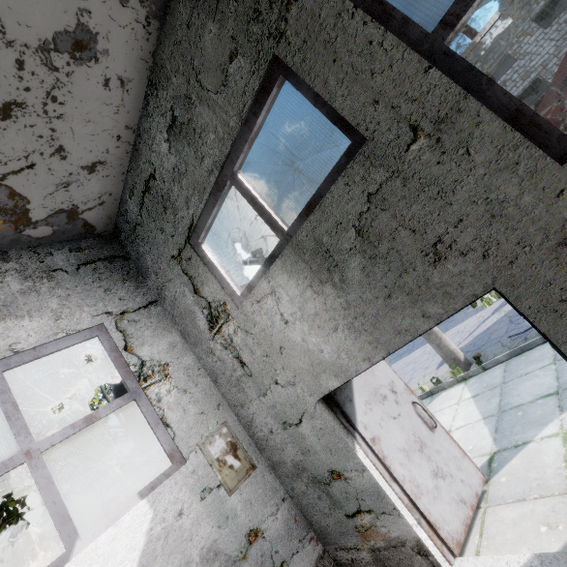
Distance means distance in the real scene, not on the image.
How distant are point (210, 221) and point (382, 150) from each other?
254 centimetres

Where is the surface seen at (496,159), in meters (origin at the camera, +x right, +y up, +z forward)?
(1.50, 0.88, 2.20)

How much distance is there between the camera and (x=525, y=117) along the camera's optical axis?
208 cm

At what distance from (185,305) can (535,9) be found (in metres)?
26.1

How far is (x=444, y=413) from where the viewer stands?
22.8 feet

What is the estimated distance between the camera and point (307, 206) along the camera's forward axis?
327 centimetres

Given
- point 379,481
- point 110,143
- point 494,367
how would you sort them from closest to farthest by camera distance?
1. point 379,481
2. point 110,143
3. point 494,367

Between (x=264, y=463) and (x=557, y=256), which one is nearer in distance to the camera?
(x=557, y=256)

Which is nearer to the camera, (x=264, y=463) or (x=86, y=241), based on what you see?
(x=264, y=463)

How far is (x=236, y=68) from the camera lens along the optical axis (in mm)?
3279

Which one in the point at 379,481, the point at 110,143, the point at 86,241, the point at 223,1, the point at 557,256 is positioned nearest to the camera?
the point at 557,256

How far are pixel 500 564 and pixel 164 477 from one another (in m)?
3.86

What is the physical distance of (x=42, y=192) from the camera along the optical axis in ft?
14.6

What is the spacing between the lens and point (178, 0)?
11.5 feet

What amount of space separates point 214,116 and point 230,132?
327 millimetres

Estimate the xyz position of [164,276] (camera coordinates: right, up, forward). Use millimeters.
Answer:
(-2080, 130, 5316)

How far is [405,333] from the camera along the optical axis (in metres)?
2.96

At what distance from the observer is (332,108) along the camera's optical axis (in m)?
2.83

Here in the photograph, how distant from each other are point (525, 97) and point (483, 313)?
34.2 meters

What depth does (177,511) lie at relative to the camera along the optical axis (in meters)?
3.98

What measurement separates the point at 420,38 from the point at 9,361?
18.7ft

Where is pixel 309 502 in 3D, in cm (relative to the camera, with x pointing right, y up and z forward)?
(36, -317, 456)

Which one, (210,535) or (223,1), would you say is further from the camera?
(210,535)
